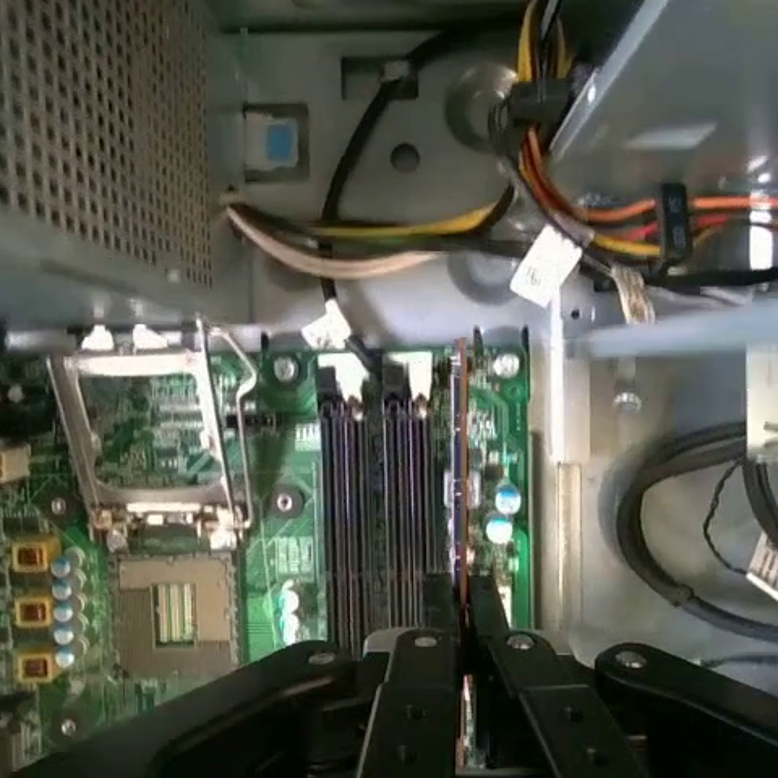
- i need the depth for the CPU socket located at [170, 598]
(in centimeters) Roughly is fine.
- Relative to the camera, the CPU socket located at [170, 598] sits at a depth of 21 centimeters.
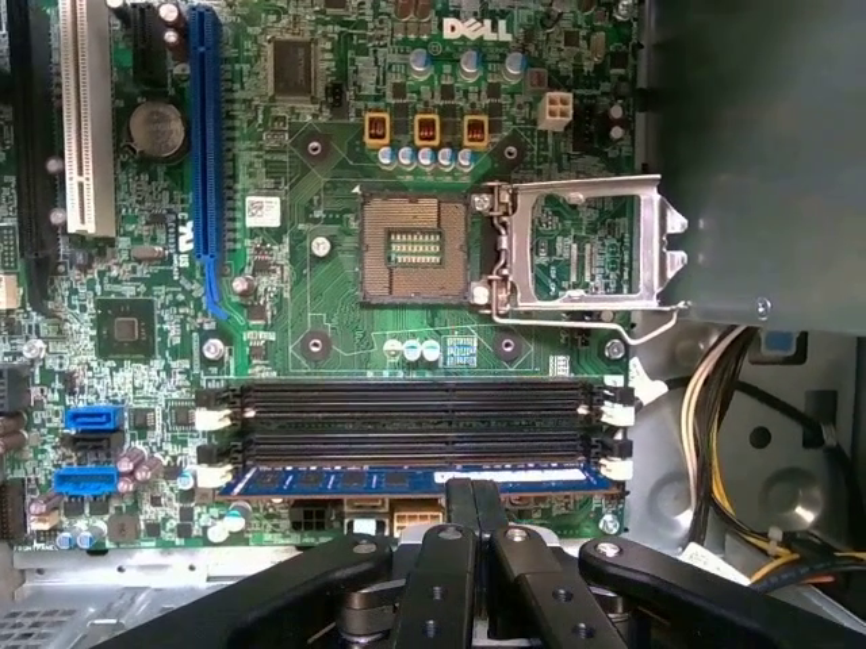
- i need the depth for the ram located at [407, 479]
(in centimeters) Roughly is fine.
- Relative to the camera, the ram located at [407, 479] sits at a depth of 19 centimeters.
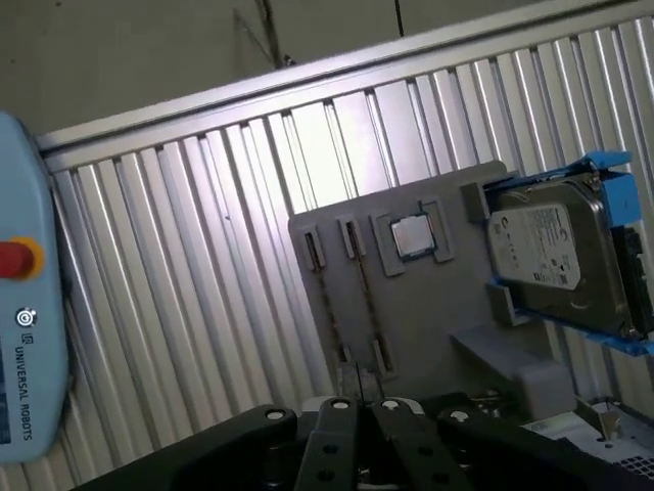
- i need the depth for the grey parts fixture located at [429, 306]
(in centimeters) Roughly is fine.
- Relative to the camera, the grey parts fixture located at [429, 306] sits at a depth of 37 centimeters.
